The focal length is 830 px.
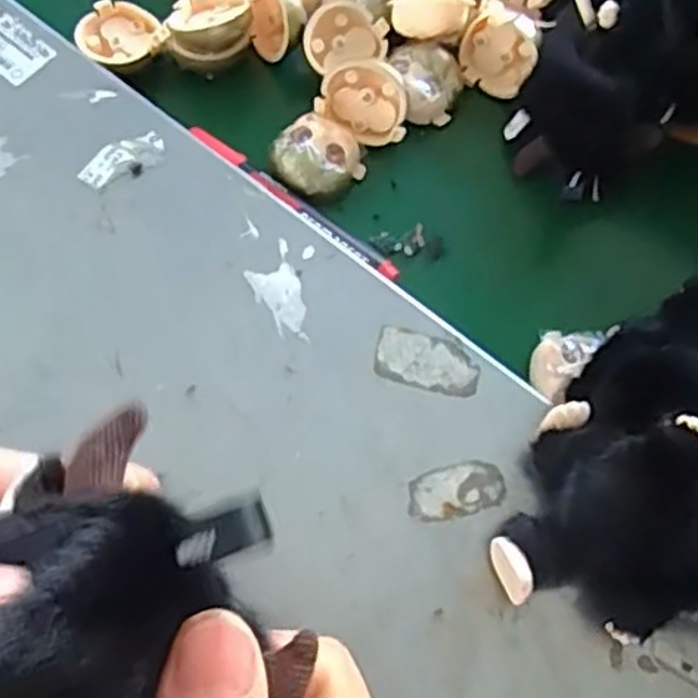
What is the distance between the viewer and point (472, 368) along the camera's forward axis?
39.8 cm

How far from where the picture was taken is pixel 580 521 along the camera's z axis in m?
0.34

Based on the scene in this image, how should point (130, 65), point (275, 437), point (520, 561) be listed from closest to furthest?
point (520, 561) → point (275, 437) → point (130, 65)

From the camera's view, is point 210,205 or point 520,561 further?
point 210,205

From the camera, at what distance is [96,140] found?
0.43 m

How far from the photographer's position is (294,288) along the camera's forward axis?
0.41 meters

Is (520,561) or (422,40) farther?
(422,40)

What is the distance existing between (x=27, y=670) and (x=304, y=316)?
26.6 cm

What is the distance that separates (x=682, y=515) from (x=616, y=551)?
29mm

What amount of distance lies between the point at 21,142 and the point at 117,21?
0.345 ft

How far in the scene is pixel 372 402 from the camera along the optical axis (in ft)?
1.28

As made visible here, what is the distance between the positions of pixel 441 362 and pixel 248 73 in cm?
22.7

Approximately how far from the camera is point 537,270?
45.6cm

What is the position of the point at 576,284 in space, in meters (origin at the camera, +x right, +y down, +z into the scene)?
(0.122, -0.035, 0.453)

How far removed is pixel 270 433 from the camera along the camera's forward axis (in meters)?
0.38

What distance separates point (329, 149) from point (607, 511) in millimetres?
234

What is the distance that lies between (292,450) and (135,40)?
0.26 meters

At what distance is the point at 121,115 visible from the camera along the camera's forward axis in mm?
439

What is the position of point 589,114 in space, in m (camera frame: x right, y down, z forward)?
(0.124, -0.122, 0.432)

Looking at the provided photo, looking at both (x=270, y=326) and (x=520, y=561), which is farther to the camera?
(x=270, y=326)

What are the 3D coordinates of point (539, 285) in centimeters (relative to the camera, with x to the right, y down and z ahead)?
(10.2, -3.5, 45.4)

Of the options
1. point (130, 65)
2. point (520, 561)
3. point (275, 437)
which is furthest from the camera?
point (130, 65)

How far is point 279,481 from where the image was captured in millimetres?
372
